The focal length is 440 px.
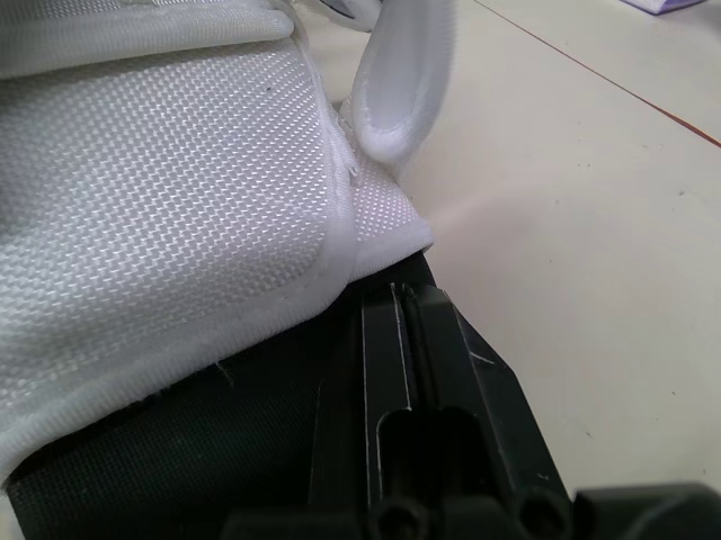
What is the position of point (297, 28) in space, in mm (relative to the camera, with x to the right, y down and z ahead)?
(-14, -53, 94)

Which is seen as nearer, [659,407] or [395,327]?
[395,327]

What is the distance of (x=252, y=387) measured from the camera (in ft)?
0.257

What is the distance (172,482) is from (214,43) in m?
0.077

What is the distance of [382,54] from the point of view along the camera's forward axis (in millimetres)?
90

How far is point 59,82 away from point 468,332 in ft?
0.255

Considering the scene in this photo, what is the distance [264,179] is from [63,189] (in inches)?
1.18

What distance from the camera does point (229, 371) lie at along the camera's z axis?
78 millimetres

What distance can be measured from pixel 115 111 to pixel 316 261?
0.135ft

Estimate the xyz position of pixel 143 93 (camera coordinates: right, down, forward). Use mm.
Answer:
(-38, -31, 75)

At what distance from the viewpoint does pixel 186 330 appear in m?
0.068

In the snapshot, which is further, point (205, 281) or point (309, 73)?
point (309, 73)

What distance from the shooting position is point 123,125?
0.072 meters

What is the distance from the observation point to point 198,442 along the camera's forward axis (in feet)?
0.242

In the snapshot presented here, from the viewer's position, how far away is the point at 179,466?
2.84 inches

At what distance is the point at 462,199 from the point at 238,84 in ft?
0.313

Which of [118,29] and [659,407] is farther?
[659,407]

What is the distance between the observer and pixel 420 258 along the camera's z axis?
0.318ft

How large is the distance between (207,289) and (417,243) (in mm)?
43

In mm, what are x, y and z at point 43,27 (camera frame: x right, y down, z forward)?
(-48, -37, 66)

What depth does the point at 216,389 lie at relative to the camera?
3.04 inches
